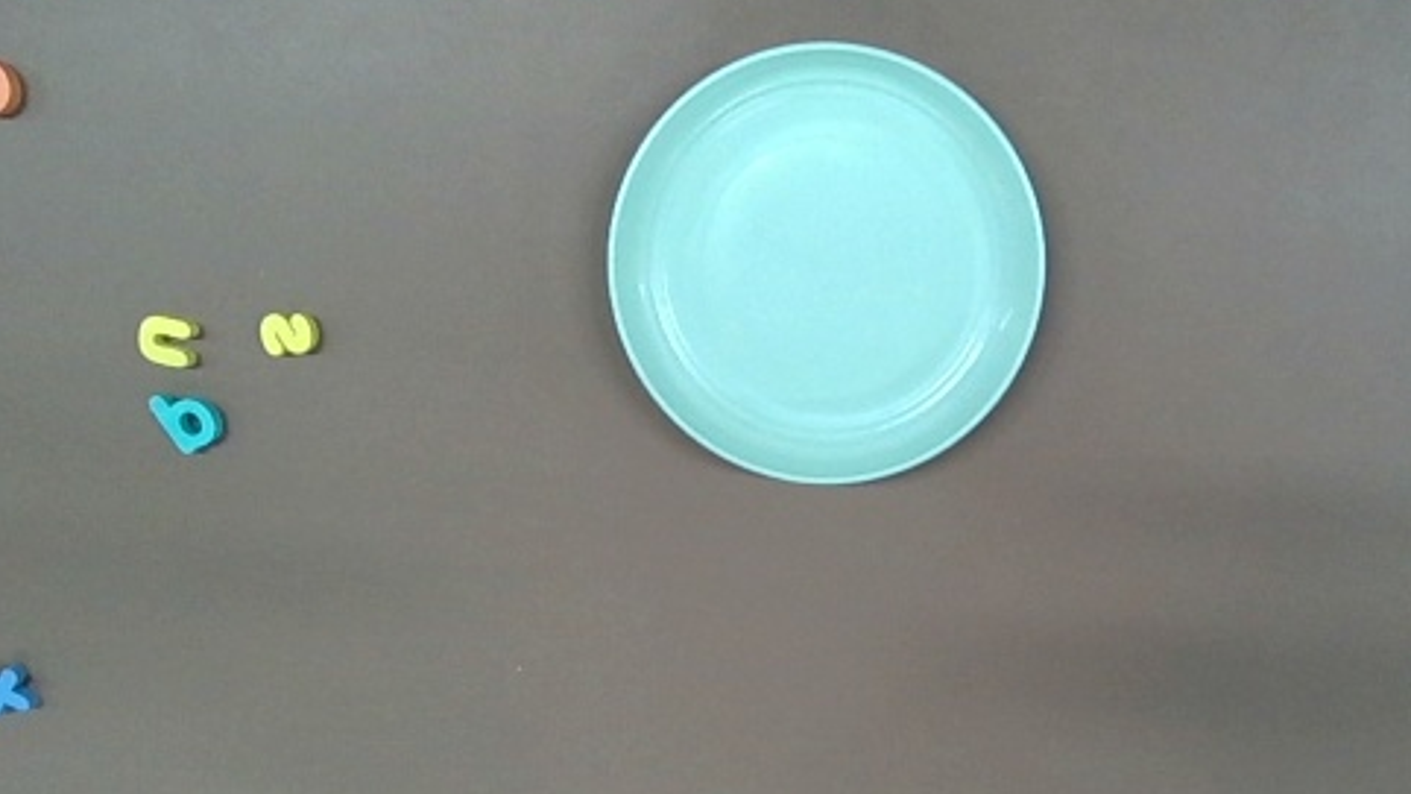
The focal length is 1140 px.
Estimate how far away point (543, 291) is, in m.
0.545
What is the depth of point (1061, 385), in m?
0.552
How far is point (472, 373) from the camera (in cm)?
55.5
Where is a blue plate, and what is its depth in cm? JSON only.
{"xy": [826, 235], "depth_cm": 53.3}
